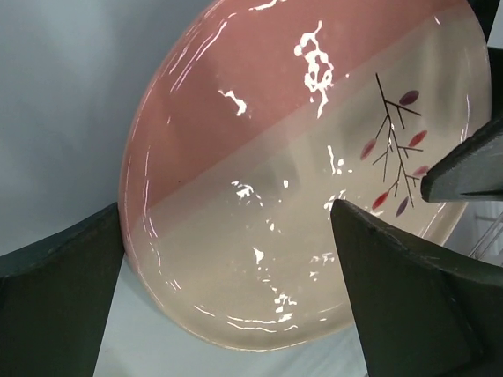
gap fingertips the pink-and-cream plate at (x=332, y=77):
3.0 inches
